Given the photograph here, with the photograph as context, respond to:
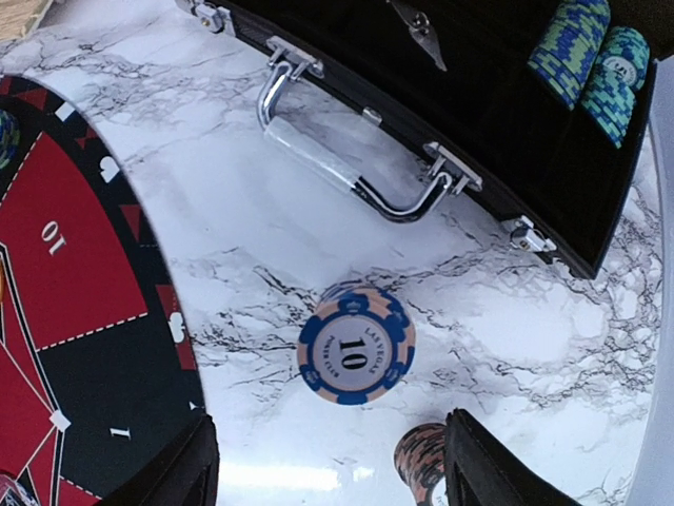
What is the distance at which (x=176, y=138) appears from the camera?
181mm

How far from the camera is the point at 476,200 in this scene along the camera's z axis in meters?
0.187

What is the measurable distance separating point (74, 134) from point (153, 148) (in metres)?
0.058

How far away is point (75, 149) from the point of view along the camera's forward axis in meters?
0.174

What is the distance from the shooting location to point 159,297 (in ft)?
0.569

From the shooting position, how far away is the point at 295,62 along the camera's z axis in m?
0.163

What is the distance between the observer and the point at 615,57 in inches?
6.67

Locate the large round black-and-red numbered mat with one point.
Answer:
(63, 274)

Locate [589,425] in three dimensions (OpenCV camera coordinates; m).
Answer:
(0.183, 0.123, 0.190)

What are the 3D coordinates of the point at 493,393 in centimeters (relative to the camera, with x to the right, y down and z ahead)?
(9.6, 8.3, 18.6)

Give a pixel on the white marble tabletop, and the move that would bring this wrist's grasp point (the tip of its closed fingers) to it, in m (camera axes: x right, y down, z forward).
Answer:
(527, 348), offset (0.117, 0.006, 0.095)

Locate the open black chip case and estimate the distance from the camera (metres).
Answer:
(495, 127), 0.172 metres

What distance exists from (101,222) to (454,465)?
0.197 meters

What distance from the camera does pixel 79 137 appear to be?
0.573ft

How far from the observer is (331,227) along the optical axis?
0.184 meters

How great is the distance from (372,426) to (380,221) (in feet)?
0.360

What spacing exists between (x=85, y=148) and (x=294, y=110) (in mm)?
125

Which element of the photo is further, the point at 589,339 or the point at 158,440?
the point at 589,339
